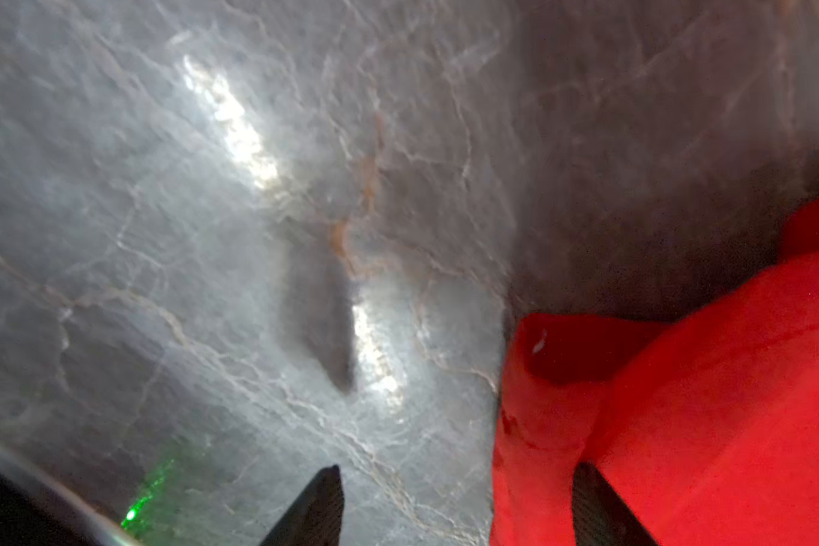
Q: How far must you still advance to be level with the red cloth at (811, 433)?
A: 0.8 in.
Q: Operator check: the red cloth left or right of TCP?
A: Right.
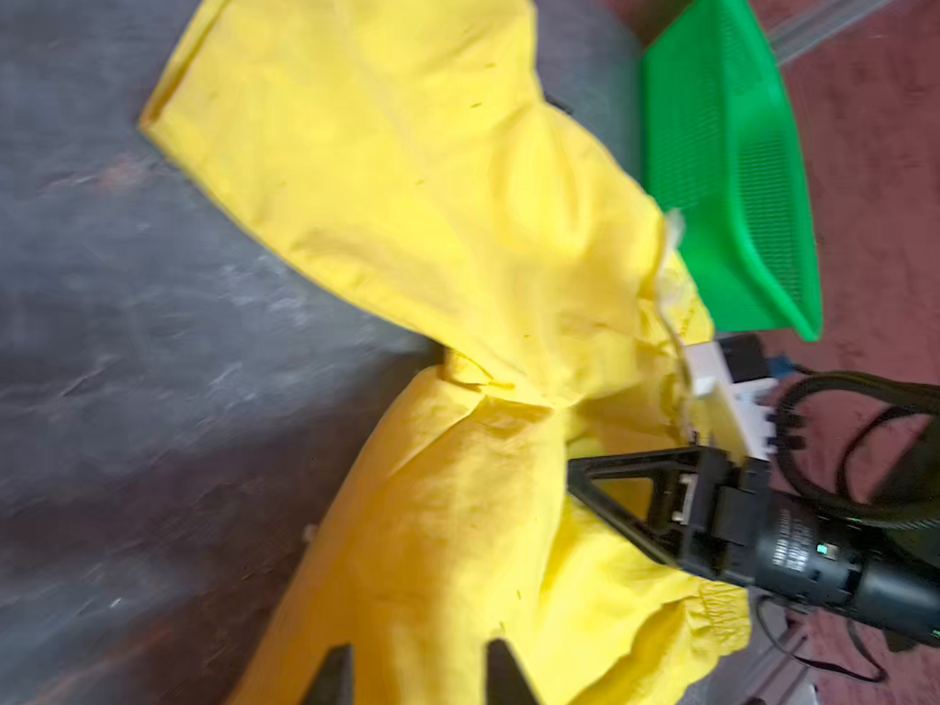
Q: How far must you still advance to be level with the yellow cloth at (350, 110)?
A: 9.6 in.
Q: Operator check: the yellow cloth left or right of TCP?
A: Left.
